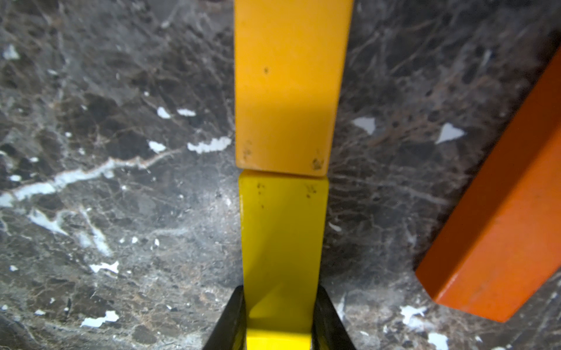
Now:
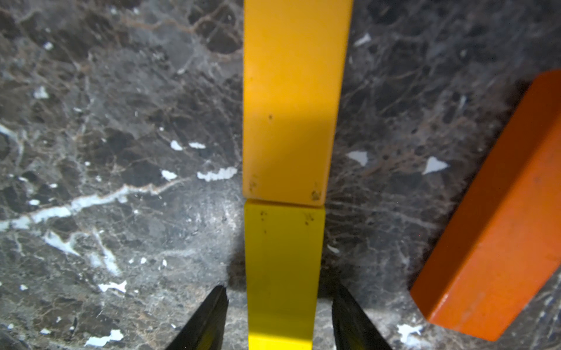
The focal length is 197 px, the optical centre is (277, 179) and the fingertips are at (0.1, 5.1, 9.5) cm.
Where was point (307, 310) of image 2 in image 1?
[308, 292]
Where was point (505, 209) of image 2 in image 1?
[530, 179]
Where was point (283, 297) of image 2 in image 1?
[281, 277]
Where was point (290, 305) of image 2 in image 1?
[289, 285]
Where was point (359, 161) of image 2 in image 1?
[365, 129]
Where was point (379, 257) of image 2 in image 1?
[383, 235]
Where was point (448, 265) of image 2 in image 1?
[459, 243]
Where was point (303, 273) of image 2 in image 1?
[303, 251]
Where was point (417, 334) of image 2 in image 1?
[421, 316]
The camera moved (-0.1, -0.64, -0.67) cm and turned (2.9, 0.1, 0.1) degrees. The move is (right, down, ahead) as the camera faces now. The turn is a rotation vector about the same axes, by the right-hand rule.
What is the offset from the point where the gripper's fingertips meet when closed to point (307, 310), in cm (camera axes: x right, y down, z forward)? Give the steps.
In image 1: (308, 292)
Lens distortion: small
Corrected for the turn = (308, 292) rotated by (-2.9, -0.1, -0.1) degrees = (309, 306)
Parallax in y = 306 - 310 = -4 px, too small to triangulate
Depth by eye ≈ 8.2 cm
Right of the camera ≈ 1.2 cm
Down from the camera ≈ 5.1 cm
From the fingertips = (right, down, depth) - fingertips = (1.2, 5.1, 8.2) - (0.1, 5.1, 9.5) = (1.1, 0.0, -1.3) cm
If I closed now, would that point be between the fingertips? yes
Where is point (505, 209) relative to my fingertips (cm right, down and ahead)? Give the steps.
In image 1: (530, 179)
Lens distortion: small
Corrected for the turn = (530, 179) rotated by (-2.9, -0.1, -0.1) degrees = (529, 189)
Parallax in x = 529 - 505 = 24 px
Pixels from centre = 529 - 277 = 252 px
Depth = (focal length * move right - pixels from centre * move ahead) / parallax = (197 * (-0.1) - 252 * (-0.67)) / 24 = (-19.7 - (-168.84)) / 24 = 149.14 / 24 = 6.2 cm
Right of the camera = (x - centre x) * depth / focal length = (505 - 277) * 6.2 / 197 = 7.2 cm
Down from the camera = (y - centre y) * depth / focal length = (209 - 179) * 6.2 / 197 = 0.9 cm
From the fingertips = (right, down, depth) - fingertips = (7.2, 0.9, 6.2) - (0.1, 5.1, 9.5) = (7.1, -4.2, -3.3) cm
If I closed now, would that point be between the fingertips? no
